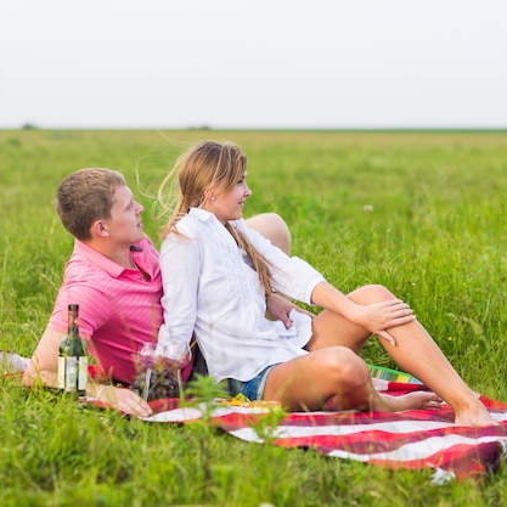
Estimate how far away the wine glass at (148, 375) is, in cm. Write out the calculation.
Opposite edges: (149, 342), (145, 401)
Actual span ≈ 26.9 cm
Span in pixels = sqrt((149 - 145)^2 + (401 - 342)^2) = 59 px
Focal length ≈ 890 px
Distance from the camera = focal length * actual span / span in pixels = 890 * 26.9 / 59 = 405.8 cm
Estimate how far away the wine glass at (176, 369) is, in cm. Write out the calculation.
Opposite edges: (173, 347), (167, 396)
Actual span ≈ 22.8 cm
Span in pixels = sqrt((173 - 167)^2 + (396 - 347)^2) = 49 px
Distance from the camera = focal length * actual span / span in pixels = 890 * 22.8 / 49 = 414.1 cm
